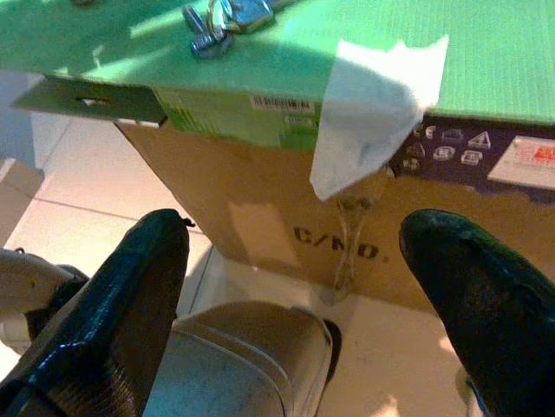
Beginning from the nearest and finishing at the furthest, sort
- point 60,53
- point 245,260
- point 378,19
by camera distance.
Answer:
point 378,19
point 60,53
point 245,260

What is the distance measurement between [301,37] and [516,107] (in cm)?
9.1

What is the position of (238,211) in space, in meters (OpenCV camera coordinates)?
(-0.056, 0.005, 0.444)

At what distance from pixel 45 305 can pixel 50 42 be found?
273mm

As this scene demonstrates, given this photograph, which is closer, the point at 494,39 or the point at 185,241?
the point at 185,241

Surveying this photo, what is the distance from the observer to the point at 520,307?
6.2 centimetres

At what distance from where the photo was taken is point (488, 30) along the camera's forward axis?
142mm

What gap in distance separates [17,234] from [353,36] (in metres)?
0.99

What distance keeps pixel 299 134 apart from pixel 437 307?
0.11 metres

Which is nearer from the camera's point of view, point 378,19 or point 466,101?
point 466,101

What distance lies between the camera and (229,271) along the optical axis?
0.73 meters

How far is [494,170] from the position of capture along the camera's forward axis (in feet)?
0.55

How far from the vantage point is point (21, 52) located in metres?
0.20

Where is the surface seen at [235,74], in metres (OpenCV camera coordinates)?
(-0.021, -0.059, 0.153)

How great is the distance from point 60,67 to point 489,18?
0.21m

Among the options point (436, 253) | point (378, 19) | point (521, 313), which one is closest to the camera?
point (521, 313)

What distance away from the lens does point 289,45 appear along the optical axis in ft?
0.51

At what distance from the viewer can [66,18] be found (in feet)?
0.66

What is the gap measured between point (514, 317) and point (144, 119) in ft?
0.71

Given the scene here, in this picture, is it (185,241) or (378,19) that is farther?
(378,19)

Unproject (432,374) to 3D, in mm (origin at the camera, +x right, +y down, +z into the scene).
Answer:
(253, 282, 587)

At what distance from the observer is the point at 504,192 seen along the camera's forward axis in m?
0.18

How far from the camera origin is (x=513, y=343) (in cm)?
6.4
